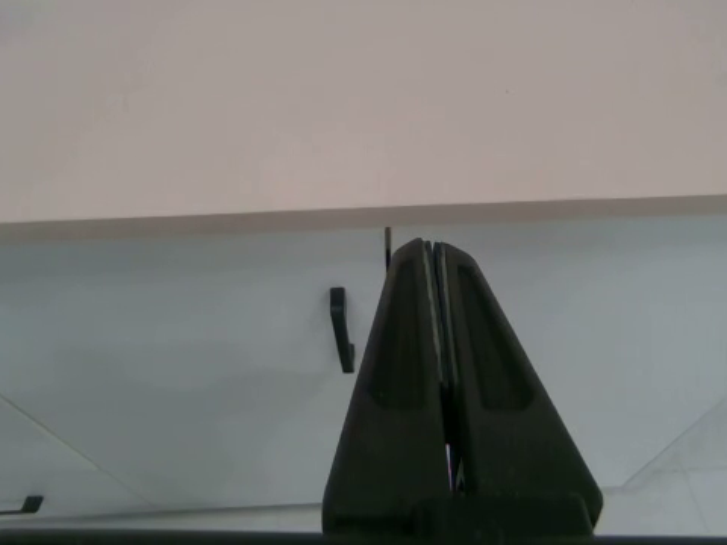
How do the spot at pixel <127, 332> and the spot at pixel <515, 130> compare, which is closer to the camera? spot at pixel <515, 130>
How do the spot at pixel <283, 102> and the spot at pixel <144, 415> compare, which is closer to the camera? spot at pixel <283, 102>
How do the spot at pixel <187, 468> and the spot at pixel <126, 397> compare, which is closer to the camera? spot at pixel <126, 397>
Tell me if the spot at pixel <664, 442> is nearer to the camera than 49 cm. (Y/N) N
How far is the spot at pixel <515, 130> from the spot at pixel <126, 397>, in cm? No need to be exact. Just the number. 45
